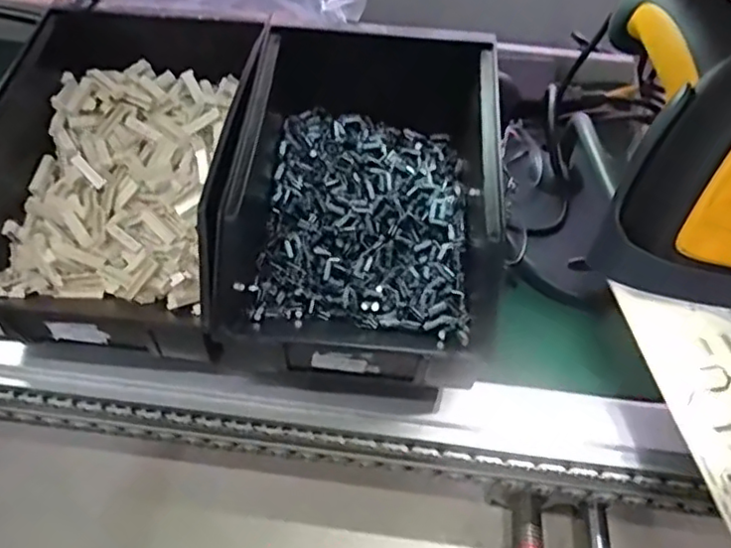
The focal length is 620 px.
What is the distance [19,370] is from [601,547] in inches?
15.55

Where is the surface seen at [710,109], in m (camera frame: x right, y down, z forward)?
(0.129, -0.062, 0.233)

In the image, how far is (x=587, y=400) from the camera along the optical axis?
1.283 ft

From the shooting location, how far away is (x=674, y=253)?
250 millimetres

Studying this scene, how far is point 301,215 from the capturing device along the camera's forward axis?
1.395ft

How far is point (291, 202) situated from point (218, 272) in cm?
10.9

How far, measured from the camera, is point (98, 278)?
0.394 m

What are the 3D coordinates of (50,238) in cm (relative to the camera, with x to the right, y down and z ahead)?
(-19.7, -2.2, 38.9)

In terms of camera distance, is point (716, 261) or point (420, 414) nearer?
point (716, 261)

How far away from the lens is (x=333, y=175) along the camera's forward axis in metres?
0.445

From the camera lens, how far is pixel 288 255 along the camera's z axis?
408 mm

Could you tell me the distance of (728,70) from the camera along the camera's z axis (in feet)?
0.761

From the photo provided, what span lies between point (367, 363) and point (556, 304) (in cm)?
16.7

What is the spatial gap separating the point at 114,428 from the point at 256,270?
14.6cm

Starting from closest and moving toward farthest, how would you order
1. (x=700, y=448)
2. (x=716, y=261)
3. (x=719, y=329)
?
(x=716, y=261), (x=700, y=448), (x=719, y=329)

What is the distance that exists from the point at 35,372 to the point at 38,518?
0.351 feet

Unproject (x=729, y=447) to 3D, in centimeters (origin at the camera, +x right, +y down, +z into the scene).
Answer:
(17.5, 8.3, 29.9)

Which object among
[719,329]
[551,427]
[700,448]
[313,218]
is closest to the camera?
[700,448]

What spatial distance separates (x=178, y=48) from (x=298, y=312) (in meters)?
0.221

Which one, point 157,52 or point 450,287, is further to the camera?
point 157,52

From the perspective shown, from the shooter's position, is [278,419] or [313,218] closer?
[278,419]

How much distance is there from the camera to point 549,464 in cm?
37.5

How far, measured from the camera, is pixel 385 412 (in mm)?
386
